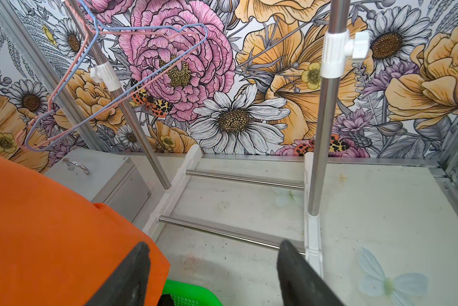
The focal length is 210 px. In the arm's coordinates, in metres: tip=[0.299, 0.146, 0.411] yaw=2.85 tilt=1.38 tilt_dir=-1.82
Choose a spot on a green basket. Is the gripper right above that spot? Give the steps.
Green basket: at (188, 295)
Spot straight below the gripper: below the image
Offset right in the image: about -0.118 m
Offset up in the image: about 0.079 m
Image right, in the arm's axes = (cos(yaw), sin(yaw)) = (cos(2.85), sin(2.85)) = (-0.958, 0.287)
Image up, in the arm's axes = (-sin(yaw), cos(yaw)) = (-0.287, -0.958)
Move = offset right * image right + offset up * image up = -0.118 * (-0.958, 0.287) + 0.079 * (-0.287, -0.958) = (0.090, -0.110) m
New position = tip + move = (0.299, 0.146) + (0.090, -0.110) = (0.389, 0.036) m
Length of the move = sqrt(0.090^2 + (-0.110)^2) = 0.142 m
Lined up (within 0.02 m)? 0.142 >= 0.02, so no
